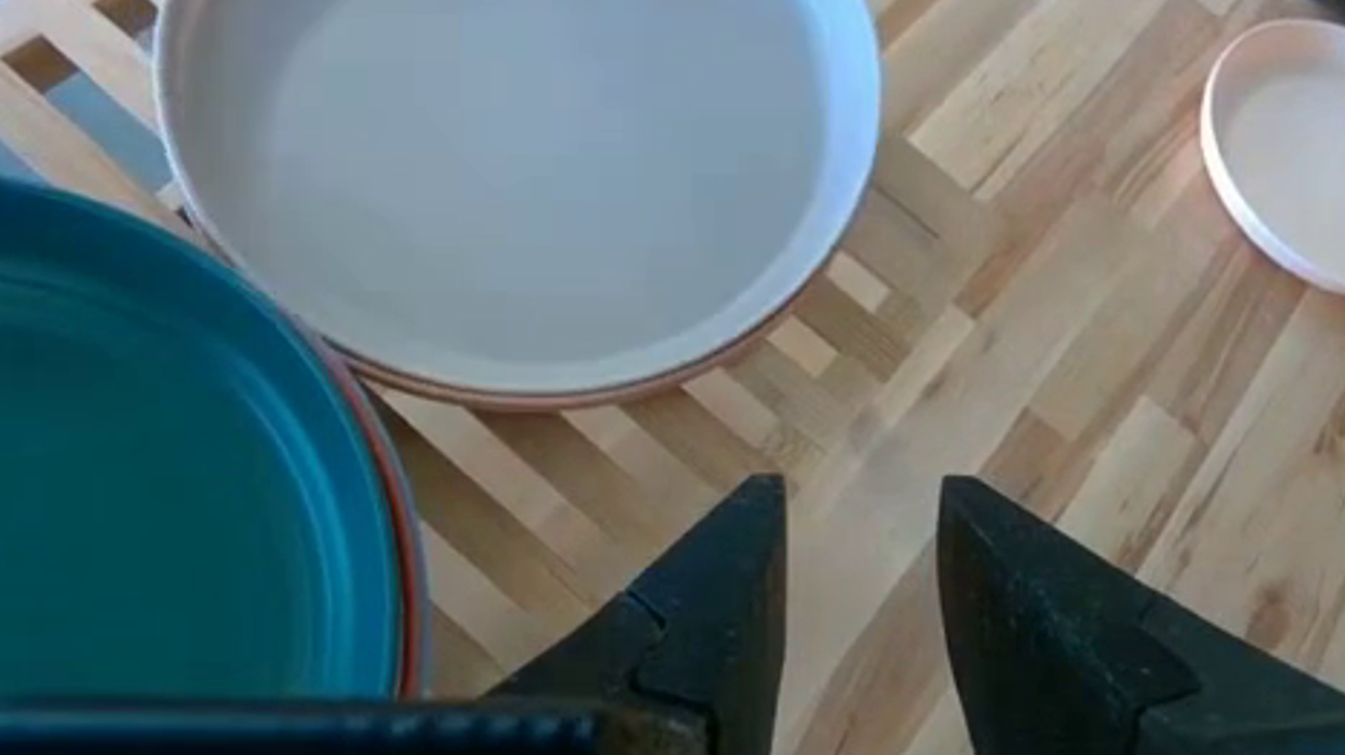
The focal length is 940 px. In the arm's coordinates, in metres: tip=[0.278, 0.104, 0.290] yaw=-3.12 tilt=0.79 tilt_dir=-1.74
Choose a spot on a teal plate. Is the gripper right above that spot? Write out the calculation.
Teal plate: at (128, 525)
Where the gripper would land: (682, 701)
Offset right in the image ≈ -0.128 m
Offset up in the image ≈ 0.018 m
Image right, in the arm's axes = (cos(yaw), sin(yaw)) = (cos(-3.12), sin(-3.12)) = (-1.000, -0.022)
Image up, in the arm's axes = (-sin(yaw), cos(yaw)) = (0.022, -1.000)
Move = offset right * image right + offset up * image up = -0.128 * (-1.000, -0.022) + 0.018 * (0.022, -1.000) = (0.128, -0.015) m
Goal = tip + move = (0.278, 0.104) + (0.128, -0.015) = (0.406, 0.089) m
Length of the move = sqrt(0.128^2 + (-0.015)^2) = 0.129 m
Lined up (within 0.02 m)? 0.129 >= 0.02, so no
